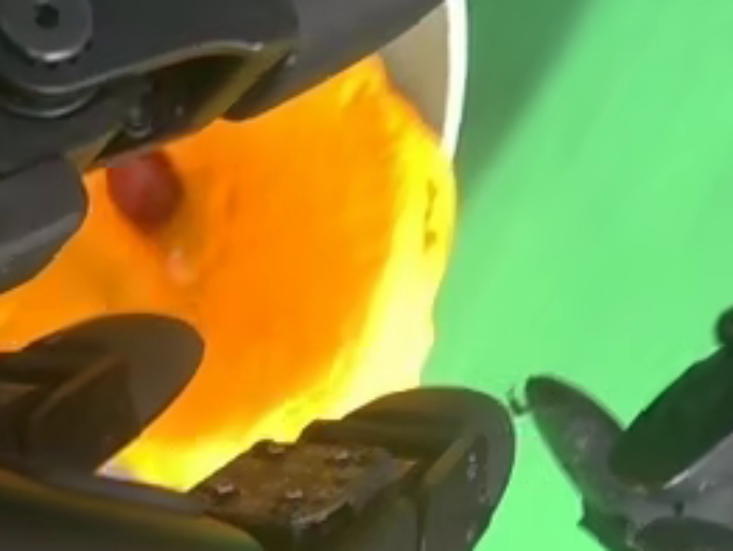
Prompt: Work out which of the spot at pixel (29, 37) and the spot at pixel (700, 446) is closer to the camera.
Response: Pretty sure it's the spot at pixel (29, 37).

Prompt: Which of the spot at pixel (532, 314) and the spot at pixel (658, 362) is at the front, depth-wise?
Response: The nearer one is the spot at pixel (532, 314).

Prompt: I want to know how far the spot at pixel (289, 219) is from the camera.
Response: It's 204 mm away.

Prompt: how far apart the spot at pixel (26, 250) and the spot at pixel (700, 446)
Response: roughly 162 mm

Prompt: Which is more close to camera, the spot at pixel (26, 250) or the spot at pixel (516, 490)?
Response: It's the spot at pixel (26, 250).

Prompt: What's the length of the vector from the spot at pixel (29, 37) to the spot at pixel (289, 219)?
Response: They're about 128 mm apart.

